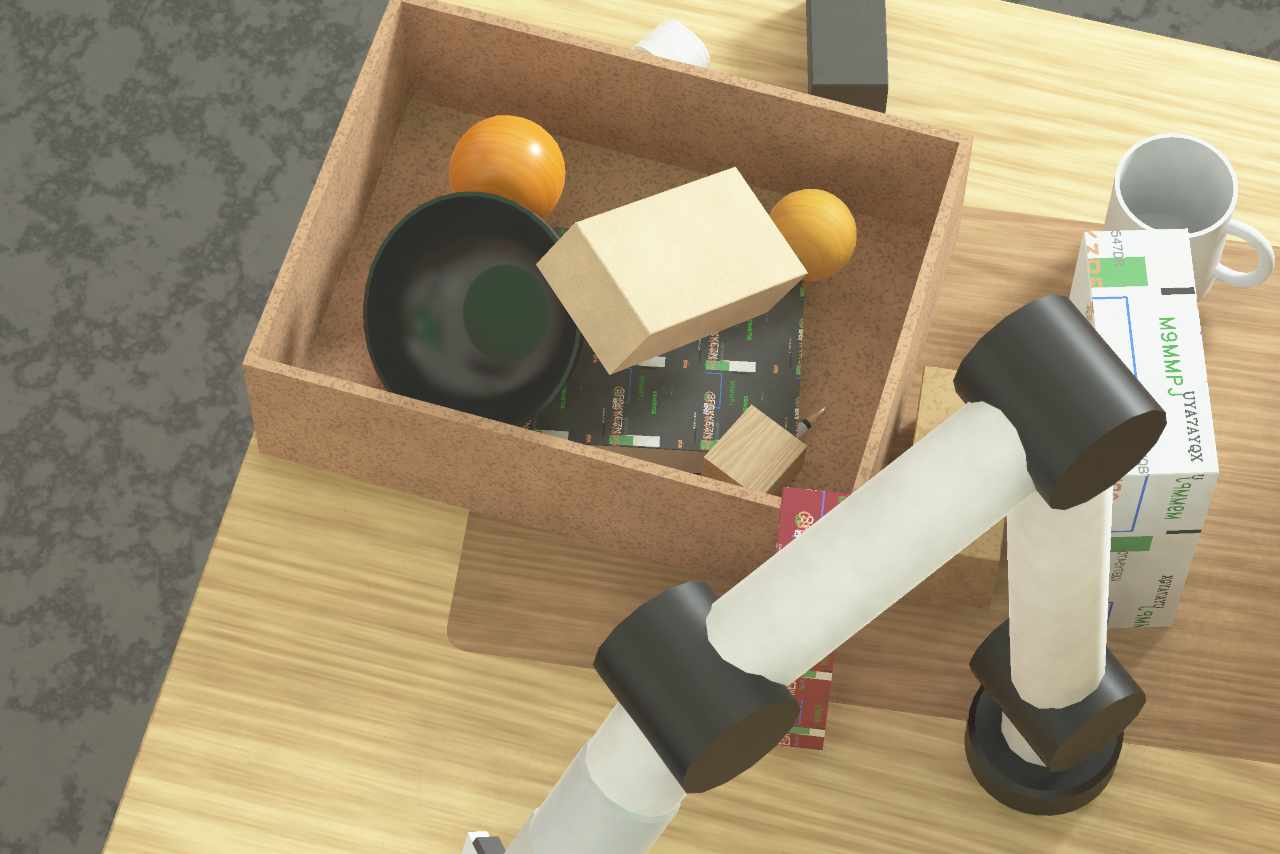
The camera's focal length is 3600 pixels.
**Let me know whether the bowl located at x=470, y=310 is farther from the camera than 19 ft. Return a boolean.**
false

**How long would a straight line from the surface at x=543, y=476 to the box located at x=671, y=269 be? [feet]**
0.5 ft

**How far off is the box located at x=671, y=269 from whoever took this picture? [feet]**
Approximately 7.4 ft.

**What's the depth to the surface at x=543, y=476? [feet]**
About 7.5 ft.

**How do the mug located at x=1186, y=199 and the surface at x=162, y=296 compare, which is closer to the camera?**
I'd say the mug located at x=1186, y=199.

**What's the range from the camera to the block located at x=756, y=455? [feet]**
Its depth is about 7.5 ft.

**Depth estimate for the surface at x=530, y=338, please. [feet]**
That's 7.7 ft.

